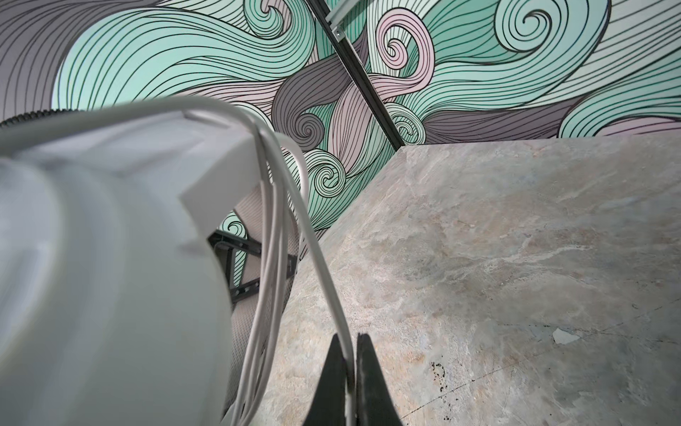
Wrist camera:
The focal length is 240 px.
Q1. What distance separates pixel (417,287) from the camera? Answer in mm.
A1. Depth: 400 mm.

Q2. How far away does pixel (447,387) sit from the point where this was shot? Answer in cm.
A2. I'd estimate 28.4 cm.

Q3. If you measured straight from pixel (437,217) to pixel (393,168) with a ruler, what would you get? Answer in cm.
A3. Roughly 28.3 cm in a straight line.

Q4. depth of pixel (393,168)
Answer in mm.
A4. Around 728 mm.

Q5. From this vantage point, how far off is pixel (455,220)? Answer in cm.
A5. Somewhere near 44.8 cm.

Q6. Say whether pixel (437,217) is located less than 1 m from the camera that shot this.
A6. yes

